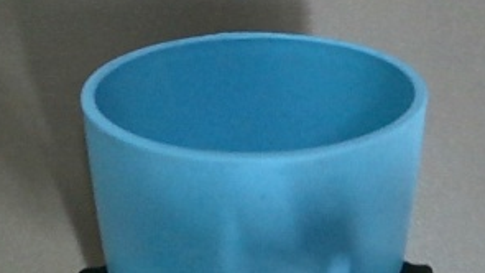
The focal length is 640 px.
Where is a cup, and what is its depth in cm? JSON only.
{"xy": [258, 257], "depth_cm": 11.7}
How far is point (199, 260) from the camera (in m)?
0.118
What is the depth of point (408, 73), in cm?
15.0
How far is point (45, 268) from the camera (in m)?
0.187
